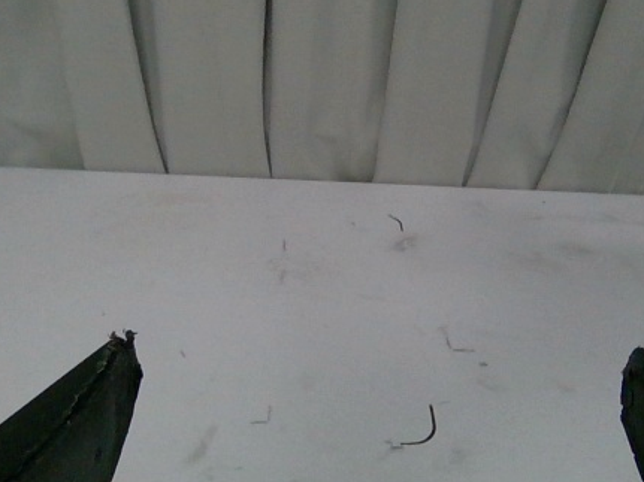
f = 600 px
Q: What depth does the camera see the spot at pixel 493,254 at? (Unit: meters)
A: Close to 0.594m.
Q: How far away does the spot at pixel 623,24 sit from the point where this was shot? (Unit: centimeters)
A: Maybe 55.9cm.
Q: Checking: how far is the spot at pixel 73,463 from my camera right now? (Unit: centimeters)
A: That's 8.1cm.
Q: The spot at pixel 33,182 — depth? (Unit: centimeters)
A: Maybe 67.7cm.
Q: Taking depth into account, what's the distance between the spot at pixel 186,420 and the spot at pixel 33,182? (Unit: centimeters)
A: Approximately 40.6cm.
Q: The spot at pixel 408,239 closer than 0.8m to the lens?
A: Yes
